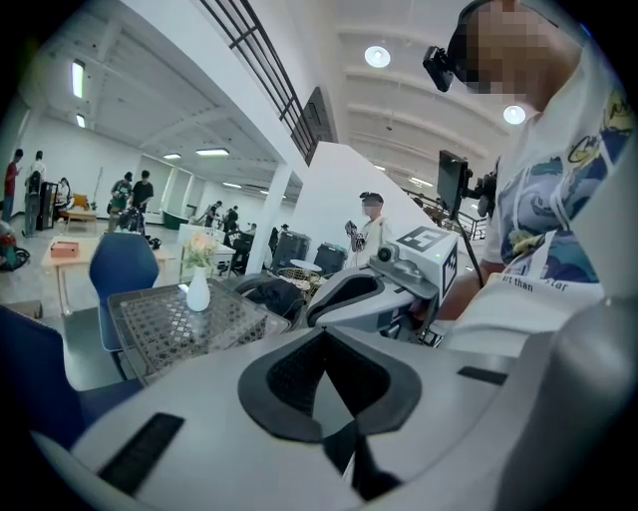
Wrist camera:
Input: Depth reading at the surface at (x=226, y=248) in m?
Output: 2.33 meters
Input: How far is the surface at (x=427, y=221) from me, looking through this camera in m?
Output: 3.13 meters
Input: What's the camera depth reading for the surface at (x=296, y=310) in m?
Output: 1.08 meters
